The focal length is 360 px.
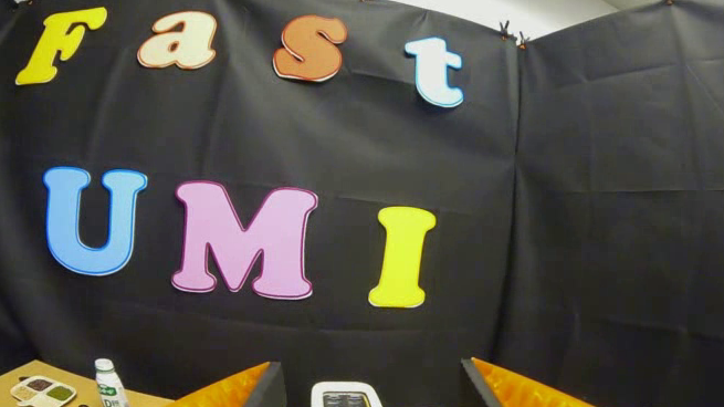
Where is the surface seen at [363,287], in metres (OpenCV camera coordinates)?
(0.002, 0.254, 0.935)

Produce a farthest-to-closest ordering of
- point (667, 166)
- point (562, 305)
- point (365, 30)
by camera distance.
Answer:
point (365, 30) > point (562, 305) > point (667, 166)

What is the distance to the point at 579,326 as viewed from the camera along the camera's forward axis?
2.576 ft

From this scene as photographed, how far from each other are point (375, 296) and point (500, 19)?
1.418 m

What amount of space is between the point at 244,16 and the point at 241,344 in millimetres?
1108

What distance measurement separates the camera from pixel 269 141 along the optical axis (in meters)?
0.917

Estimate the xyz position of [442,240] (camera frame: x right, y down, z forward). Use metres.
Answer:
(0.236, 0.123, 1.018)

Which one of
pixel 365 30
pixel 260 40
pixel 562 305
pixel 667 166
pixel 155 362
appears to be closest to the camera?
pixel 667 166

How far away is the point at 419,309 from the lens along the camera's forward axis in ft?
3.179

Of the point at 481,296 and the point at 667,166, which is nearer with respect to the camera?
the point at 667,166

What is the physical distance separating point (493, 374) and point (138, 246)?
92.3 cm

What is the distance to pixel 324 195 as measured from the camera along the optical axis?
3.095ft

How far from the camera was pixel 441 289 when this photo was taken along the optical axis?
3.266 feet

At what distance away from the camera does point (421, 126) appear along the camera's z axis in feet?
3.474

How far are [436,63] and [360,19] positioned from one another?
1.027 feet

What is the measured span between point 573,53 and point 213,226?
4.434ft

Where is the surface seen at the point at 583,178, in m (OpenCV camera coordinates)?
(0.657, -0.086, 0.915)

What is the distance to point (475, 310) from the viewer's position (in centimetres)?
101.9

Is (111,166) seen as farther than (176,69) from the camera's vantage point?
No

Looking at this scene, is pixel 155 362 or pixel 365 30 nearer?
pixel 155 362

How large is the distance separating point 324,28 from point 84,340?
1301 millimetres

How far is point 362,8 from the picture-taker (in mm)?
1093

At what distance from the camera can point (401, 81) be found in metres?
1.066
